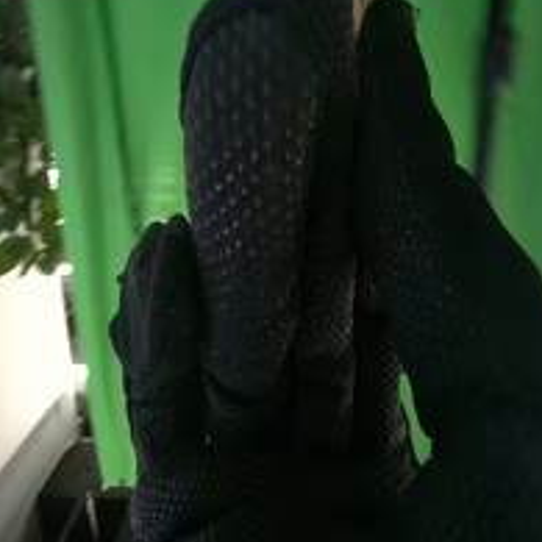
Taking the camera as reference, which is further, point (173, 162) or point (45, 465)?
point (45, 465)

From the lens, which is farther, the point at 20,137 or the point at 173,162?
the point at 20,137

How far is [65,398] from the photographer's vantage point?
3.272 meters

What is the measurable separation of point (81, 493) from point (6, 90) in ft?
6.744

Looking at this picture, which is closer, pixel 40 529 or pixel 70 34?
pixel 70 34

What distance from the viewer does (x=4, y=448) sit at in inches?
104.58

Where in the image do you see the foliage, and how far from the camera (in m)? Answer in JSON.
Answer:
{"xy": [6, 132], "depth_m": 2.344}

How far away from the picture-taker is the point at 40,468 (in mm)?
2996

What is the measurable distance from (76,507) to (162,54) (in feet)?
9.381

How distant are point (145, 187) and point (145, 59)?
26.0 cm

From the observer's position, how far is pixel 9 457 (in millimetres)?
2705

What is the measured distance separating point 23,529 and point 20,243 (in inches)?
59.45

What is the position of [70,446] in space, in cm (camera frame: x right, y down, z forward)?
(-211.1, 103.9, 325.7)

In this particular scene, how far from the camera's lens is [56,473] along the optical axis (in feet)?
10.158

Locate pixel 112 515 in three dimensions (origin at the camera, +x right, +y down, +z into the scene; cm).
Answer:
(-143.3, 124.5, 279.9)

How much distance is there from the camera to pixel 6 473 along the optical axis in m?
2.681

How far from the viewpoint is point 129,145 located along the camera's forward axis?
3.842 ft

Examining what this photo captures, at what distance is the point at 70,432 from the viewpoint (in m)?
3.347
